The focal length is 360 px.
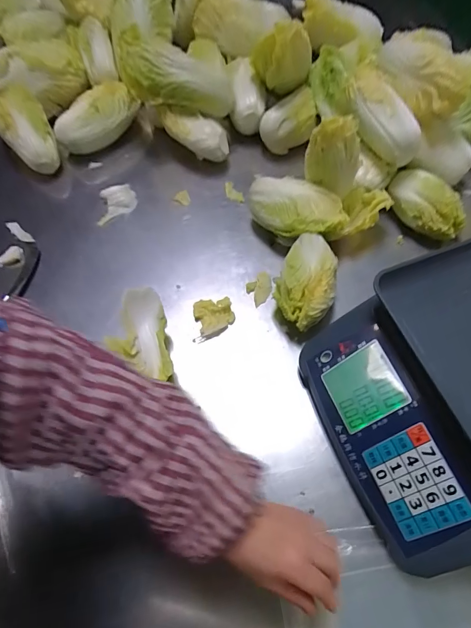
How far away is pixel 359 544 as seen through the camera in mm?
366

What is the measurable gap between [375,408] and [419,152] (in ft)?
1.519

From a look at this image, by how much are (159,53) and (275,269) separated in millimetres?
382

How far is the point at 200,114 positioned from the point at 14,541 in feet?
2.396

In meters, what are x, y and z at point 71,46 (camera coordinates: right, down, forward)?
(-0.296, -0.472, 0.871)

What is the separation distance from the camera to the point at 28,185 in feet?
2.530

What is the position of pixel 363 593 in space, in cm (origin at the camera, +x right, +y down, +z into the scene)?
(14.9, 32.6, 33.7)

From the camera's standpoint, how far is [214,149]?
71.6cm

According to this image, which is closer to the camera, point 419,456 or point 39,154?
point 419,456

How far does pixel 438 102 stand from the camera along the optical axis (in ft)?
2.083

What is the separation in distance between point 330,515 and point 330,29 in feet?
3.211

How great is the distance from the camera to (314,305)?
1.672 ft

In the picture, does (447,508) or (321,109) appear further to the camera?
(321,109)

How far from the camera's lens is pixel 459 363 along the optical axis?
38.5 centimetres

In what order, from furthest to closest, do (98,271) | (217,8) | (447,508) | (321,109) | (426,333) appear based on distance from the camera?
(217,8), (321,109), (98,271), (426,333), (447,508)

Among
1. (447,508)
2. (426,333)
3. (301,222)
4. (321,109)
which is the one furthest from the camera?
(321,109)

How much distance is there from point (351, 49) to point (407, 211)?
1.238 ft

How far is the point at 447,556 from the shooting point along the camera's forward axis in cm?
31.2

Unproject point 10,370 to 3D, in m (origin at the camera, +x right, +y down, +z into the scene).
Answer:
(-0.144, 0.043, 0.250)

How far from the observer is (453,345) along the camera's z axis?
15.55 inches

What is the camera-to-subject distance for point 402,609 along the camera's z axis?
325mm

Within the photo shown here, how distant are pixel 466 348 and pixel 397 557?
0.843 feet

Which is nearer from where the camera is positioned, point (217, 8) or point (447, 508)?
point (447, 508)
